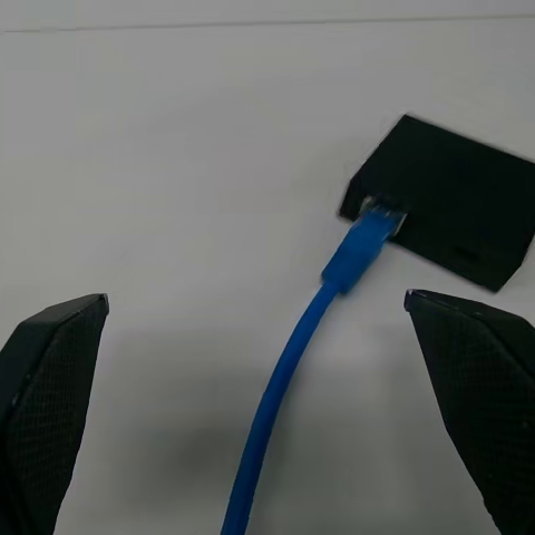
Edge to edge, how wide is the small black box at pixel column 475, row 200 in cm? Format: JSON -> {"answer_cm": 5.5}
